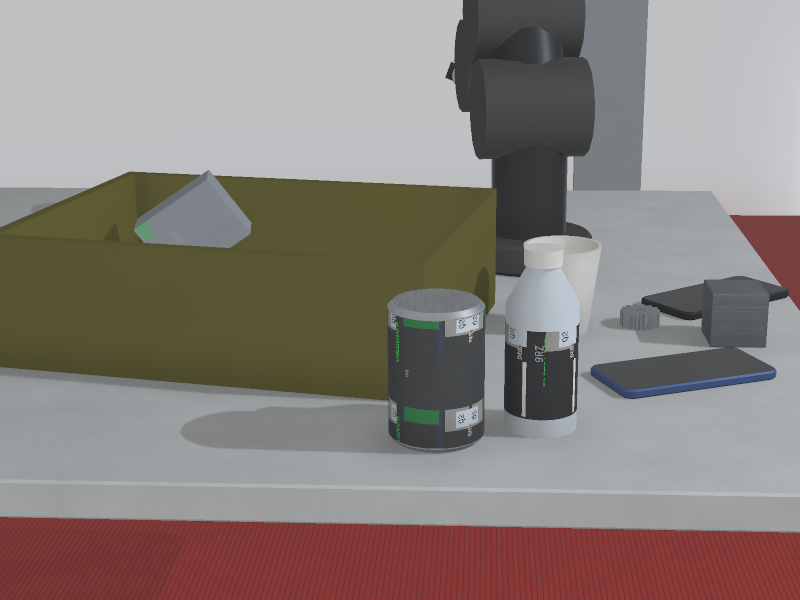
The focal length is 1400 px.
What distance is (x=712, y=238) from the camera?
1690 mm

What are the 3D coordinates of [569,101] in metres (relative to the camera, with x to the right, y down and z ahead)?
(0.181, -0.212, 1.493)

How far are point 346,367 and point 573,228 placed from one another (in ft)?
1.687

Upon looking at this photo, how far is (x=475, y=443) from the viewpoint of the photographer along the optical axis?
1.071 m

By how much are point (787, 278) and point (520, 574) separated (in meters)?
2.368

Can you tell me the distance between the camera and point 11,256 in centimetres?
121.7

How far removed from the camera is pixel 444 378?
103.3 centimetres

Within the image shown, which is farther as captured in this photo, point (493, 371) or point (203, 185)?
point (203, 185)

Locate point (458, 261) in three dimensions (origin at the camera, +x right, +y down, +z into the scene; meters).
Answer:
(0.052, -0.034, 1.247)

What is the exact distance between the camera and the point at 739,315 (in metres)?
1.280

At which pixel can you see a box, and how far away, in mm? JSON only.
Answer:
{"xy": [195, 217], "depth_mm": 1395}

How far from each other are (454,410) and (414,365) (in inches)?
1.81

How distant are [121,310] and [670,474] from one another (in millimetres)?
490

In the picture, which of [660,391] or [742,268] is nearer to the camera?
[660,391]

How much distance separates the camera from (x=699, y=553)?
2775 millimetres

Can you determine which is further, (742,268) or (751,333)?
(742,268)

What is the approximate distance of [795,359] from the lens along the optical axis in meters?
1.255

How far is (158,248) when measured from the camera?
3.866 feet

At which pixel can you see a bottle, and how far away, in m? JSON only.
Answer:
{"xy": [541, 348], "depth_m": 1.059}
